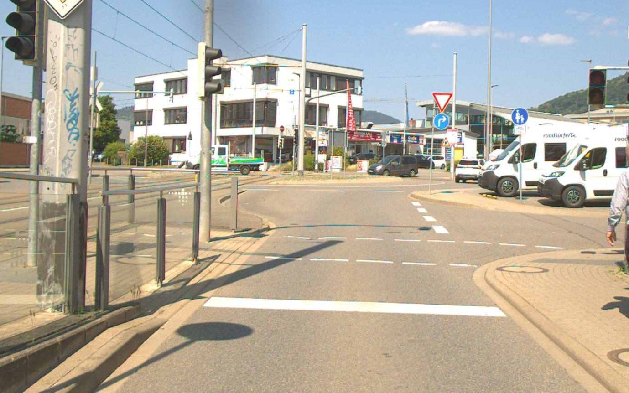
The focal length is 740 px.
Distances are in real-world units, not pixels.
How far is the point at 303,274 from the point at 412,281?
4.78ft

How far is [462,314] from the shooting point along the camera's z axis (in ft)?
24.5

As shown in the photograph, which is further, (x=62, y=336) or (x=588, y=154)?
(x=588, y=154)

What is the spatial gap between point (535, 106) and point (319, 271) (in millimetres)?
17304

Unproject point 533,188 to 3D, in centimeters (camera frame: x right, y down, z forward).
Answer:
(827, -29, 2744)

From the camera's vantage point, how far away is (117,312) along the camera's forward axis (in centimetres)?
642

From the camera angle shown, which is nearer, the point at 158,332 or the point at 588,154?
the point at 158,332

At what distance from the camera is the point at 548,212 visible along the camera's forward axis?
890 inches

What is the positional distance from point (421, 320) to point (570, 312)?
1.53 meters

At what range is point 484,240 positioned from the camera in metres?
14.5

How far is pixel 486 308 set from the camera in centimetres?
787

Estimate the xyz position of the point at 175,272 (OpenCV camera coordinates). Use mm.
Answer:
(-1746, 908, 9452)

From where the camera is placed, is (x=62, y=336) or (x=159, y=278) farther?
(x=159, y=278)

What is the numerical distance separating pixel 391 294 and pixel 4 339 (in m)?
4.57

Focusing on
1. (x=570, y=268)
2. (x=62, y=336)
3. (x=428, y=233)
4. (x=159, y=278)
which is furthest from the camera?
(x=428, y=233)

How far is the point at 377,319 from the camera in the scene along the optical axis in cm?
708

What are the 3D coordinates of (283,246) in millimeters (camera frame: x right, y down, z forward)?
(-528, 808, 12606)

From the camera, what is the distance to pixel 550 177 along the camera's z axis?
2483 centimetres

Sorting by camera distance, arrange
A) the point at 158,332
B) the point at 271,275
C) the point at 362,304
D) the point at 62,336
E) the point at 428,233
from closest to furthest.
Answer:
the point at 62,336, the point at 158,332, the point at 362,304, the point at 271,275, the point at 428,233

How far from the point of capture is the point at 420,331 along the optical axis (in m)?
6.65

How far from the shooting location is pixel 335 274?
9.87 m

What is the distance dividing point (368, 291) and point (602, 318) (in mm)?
2663

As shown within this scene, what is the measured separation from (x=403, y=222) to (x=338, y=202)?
7.35 metres
